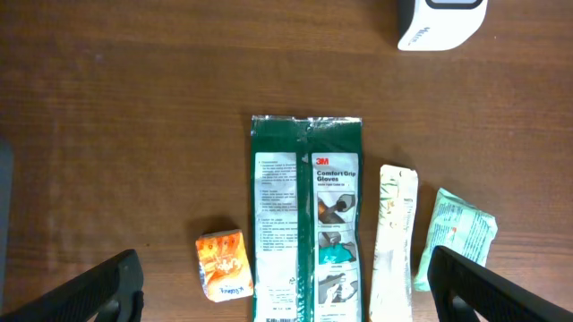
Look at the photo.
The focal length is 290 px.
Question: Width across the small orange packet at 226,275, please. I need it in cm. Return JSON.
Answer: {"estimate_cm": 6}

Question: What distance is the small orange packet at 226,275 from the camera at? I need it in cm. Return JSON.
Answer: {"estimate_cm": 33}

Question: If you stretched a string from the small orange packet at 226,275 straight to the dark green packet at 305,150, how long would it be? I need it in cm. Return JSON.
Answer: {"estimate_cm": 17}

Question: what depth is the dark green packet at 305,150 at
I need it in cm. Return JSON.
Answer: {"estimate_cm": 36}

